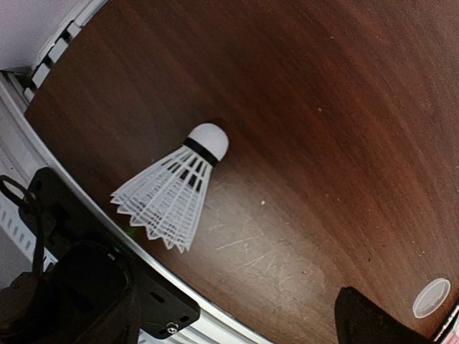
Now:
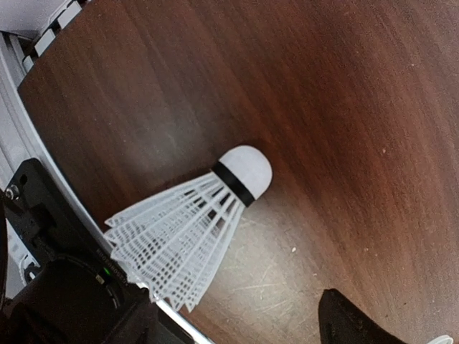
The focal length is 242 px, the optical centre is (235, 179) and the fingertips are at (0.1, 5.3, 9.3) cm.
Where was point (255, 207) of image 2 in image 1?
[223, 170]
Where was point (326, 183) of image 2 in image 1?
[277, 143]
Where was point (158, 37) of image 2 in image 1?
[132, 58]
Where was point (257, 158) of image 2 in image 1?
[214, 129]
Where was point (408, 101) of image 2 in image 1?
[333, 66]
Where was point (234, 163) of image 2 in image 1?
[198, 135]
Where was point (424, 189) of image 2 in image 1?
[367, 136]
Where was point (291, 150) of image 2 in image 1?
[242, 122]
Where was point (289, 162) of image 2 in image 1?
[242, 131]
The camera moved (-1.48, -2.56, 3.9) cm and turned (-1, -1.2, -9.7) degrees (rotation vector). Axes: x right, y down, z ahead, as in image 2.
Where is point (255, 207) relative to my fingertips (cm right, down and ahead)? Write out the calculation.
Same point in image 1: (223, 170)
Lens distortion: small
Without the rotation = (223, 170) rotated by (1, 1.2, 9.7) degrees = (230, 164)
Disparity in y = 164 − 207 = -43 px
Pixels from centre = 164 − 179 = -15 px
Depth = (focal length × move down − pixels from centre × move ahead) ÷ disparity = (242 × (-2.56) − (-15) × 3.9) ÷ (-43) = (-619.52 − (-58.5)) ÷ (-43) = -561.02 ÷ (-43) = 13.0 cm
Right of the camera = (x − centre x) × depth ÷ focal length = (255 − 235) × 13.0 ÷ 242 = 1.1 cm
Down from the camera = (y − centre y) × depth ÷ focal length = (207 − 179) × 13.0 ÷ 242 = 1.5 cm
From the fingertips = (right, down, depth) − fingertips = (1.1, 1.5, 13.0) − (0.1, 5.3, 9.3) = (1.0, -3.8, 3.7) cm
Would closing now pinch that exact spot? no
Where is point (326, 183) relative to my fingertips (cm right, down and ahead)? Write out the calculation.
Same point in image 1: (277, 143)
Lens distortion: too large to triangulate
Estimated depth ≈ 13.2 cm
Right of the camera ≈ 5.2 cm
Down from the camera ≈ 0.2 cm
From the fingertips = (right, down, depth) − fingertips = (5.2, 0.2, 13.2) − (0.1, 5.3, 9.3) = (5.1, -5.1, 3.9) cm
Would closing now pinch that exact spot? no
